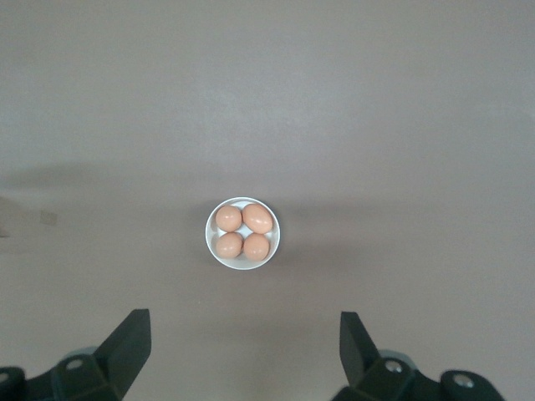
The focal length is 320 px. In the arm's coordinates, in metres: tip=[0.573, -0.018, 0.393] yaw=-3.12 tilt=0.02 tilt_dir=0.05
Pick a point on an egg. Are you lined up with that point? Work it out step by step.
Egg: pixel (257, 217)
Spot straight below the gripper: (265, 213)
Gap right in the picture ≈ -0.013 m
Gap up in the picture ≈ -0.007 m
Picture right, in the arm's axes = (cos(yaw), sin(yaw)) = (cos(-3.12), sin(-3.12)) = (-1.000, -0.022)
Picture up, in the arm's axes = (-sin(yaw), cos(yaw)) = (0.022, -1.000)
Move = gap right * picture right + gap up * picture up = -0.013 * (-1.000, -0.022) + (-0.007) * (0.022, -1.000) = (0.013, 0.007) m
New position = tip + move = (0.573, -0.018) + (0.013, 0.007) = (0.586, -0.011) m
Length of the move = sqrt(0.013^2 + 0.007^2) = 0.015 m
Lined up (within 0.02 m)? 0.015 < 0.02, so yes
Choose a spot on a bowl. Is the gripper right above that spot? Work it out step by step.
Bowl: pixel (240, 263)
Spot straight below the gripper: (265, 213)
Gap right in the picture ≈ -0.043 m
Gap up in the picture ≈ -0.085 m
Picture right, in the arm's axes = (cos(yaw), sin(yaw)) = (cos(-3.12), sin(-3.12)) = (-1.000, -0.022)
Picture up, in the arm's axes = (-sin(yaw), cos(yaw)) = (0.022, -1.000)
Move = gap right * picture right + gap up * picture up = -0.043 * (-1.000, -0.022) + (-0.085) * (0.022, -1.000) = (0.041, 0.086) m
New position = tip + move = (0.573, -0.018) + (0.041, 0.086) = (0.614, 0.068) m
Length of the move = sqrt(0.041^2 + 0.086^2) = 0.095 m
Lined up (within 0.02 m)? 0.095 >= 0.02, so no
